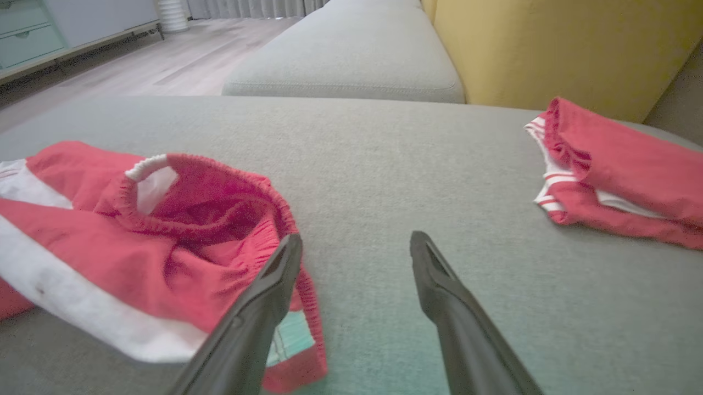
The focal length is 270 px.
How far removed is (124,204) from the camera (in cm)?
13.8

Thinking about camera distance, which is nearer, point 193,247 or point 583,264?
point 193,247

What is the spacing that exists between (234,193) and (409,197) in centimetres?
13.3

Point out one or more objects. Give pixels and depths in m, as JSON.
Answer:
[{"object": "elastic waistband", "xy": [218, 168], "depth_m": 0.155}]

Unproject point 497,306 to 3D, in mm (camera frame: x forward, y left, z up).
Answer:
(163, -89, -53)

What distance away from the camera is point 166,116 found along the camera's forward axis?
355 millimetres

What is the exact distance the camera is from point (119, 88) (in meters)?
1.564

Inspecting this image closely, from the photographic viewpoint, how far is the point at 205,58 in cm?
195.4

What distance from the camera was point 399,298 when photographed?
16.8 cm

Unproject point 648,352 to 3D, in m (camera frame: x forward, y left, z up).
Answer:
(0.144, -0.169, -0.076)

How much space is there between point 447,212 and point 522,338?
0.098 m

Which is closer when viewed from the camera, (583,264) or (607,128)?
(583,264)

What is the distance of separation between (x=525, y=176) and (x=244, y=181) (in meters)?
0.240

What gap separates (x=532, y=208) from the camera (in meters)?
0.217

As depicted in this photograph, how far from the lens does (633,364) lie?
0.462ft

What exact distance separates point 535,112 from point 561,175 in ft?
0.689

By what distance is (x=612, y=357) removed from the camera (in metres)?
0.144

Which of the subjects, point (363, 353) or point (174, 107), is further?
point (174, 107)
